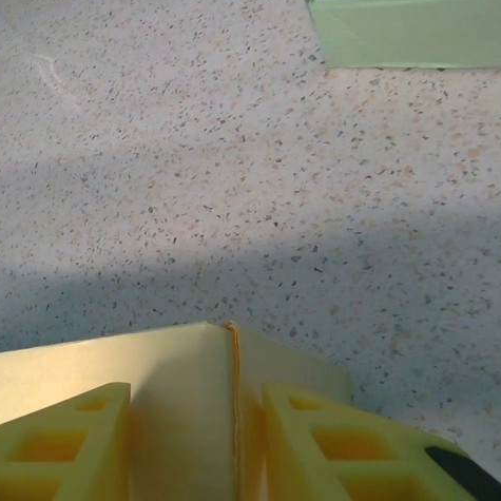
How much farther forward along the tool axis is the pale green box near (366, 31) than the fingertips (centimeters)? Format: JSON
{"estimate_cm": 14.0}
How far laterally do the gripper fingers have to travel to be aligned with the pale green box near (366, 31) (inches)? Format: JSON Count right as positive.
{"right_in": 3.0}
